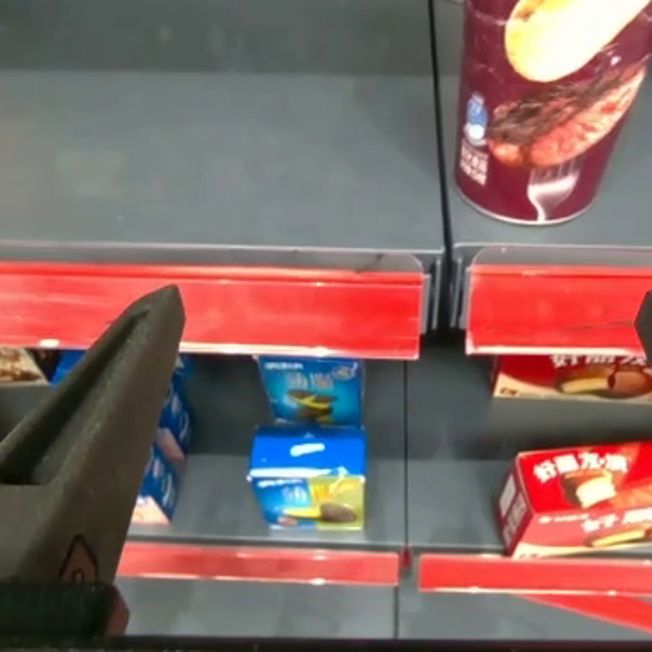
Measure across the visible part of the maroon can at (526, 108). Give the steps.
True size ≈ 6.2 cm
Opposite edges: (459, 105), (628, 114)
Size in pixels = √((628 − 459)² + (114 − 105)²) = 169 px
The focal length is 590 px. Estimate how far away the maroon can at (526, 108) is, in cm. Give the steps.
Distance = focal length × true size / size in pixels = 590 × 6.2 / 169 = 21.6 cm
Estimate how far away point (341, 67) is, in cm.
33.3
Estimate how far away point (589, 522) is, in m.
0.492
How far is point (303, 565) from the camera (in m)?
0.558
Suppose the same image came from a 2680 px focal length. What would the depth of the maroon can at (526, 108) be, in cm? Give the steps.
Distance = focal length × true size / size in pixels = 2680 × 6.2 / 169 = 98.3 cm
